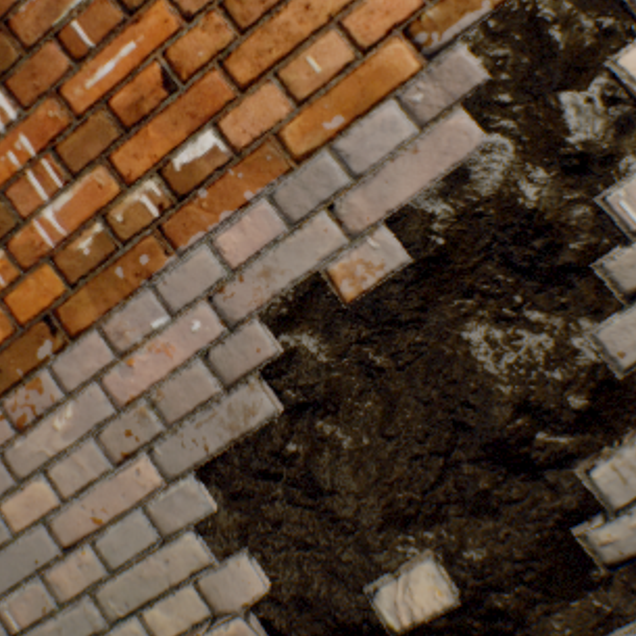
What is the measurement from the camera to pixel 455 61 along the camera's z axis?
124 centimetres

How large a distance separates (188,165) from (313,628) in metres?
0.98

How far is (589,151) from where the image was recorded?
126cm

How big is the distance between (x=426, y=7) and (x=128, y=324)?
88 cm

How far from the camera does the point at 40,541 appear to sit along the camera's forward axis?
1529 millimetres

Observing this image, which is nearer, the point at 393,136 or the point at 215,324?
the point at 393,136

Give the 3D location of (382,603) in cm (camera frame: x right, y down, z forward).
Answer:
(11, 54, 143)

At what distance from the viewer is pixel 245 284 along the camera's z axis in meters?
1.37

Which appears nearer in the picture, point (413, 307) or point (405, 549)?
point (413, 307)

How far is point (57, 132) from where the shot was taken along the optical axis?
1.34 metres

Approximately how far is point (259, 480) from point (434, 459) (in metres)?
0.35

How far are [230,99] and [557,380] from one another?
0.82 meters

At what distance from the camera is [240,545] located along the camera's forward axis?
1473 millimetres

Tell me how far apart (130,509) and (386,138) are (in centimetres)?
96

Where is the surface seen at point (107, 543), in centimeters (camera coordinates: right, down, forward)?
(-47, 49, 151)

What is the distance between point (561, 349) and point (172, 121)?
2.84 feet

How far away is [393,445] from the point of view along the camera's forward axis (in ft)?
4.59

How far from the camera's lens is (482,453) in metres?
1.38

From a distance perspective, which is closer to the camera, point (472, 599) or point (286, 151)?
point (286, 151)

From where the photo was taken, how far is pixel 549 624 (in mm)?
1427

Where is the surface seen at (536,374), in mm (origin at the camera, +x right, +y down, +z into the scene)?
(391, 91, 1348)
